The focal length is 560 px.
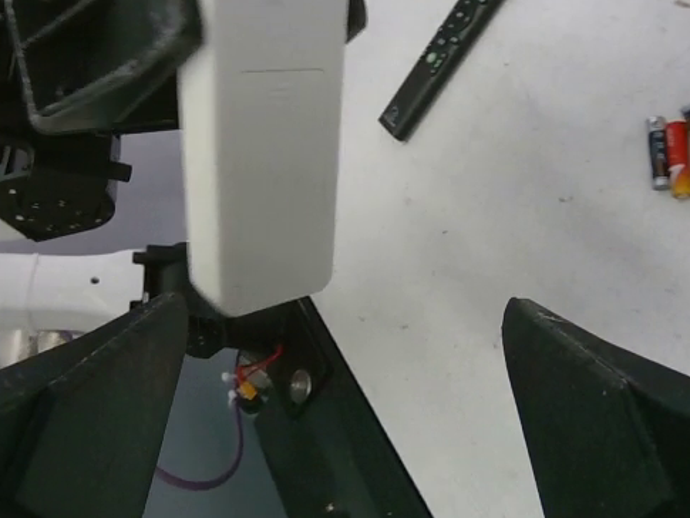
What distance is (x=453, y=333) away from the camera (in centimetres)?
39.8

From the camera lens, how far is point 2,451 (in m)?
0.07

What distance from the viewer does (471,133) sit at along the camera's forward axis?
0.43 metres

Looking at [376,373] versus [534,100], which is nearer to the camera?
[534,100]

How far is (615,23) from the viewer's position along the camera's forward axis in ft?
1.14

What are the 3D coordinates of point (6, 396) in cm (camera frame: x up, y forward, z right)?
(-2.0, 8.1, -4.9)

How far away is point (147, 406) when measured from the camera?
0.12 metres

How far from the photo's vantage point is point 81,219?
0.31 meters

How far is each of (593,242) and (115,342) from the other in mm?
294

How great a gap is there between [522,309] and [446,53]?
36.3cm

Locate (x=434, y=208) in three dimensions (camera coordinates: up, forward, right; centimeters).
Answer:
(4.0, 44.0, 7.1)

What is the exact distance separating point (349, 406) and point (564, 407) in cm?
37.0

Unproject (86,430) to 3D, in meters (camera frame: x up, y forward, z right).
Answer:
(-0.029, 0.095, -0.043)

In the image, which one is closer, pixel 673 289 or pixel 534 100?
pixel 673 289

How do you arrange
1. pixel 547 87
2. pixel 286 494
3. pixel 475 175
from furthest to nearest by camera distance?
pixel 286 494
pixel 475 175
pixel 547 87

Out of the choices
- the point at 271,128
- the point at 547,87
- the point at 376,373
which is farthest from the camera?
the point at 376,373

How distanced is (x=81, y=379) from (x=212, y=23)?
74mm

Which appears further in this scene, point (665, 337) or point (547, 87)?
point (547, 87)

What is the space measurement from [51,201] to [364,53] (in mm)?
369

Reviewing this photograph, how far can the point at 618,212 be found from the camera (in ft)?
1.05

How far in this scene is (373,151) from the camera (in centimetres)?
51.9

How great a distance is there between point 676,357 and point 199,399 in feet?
1.75

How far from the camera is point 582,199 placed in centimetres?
34.1
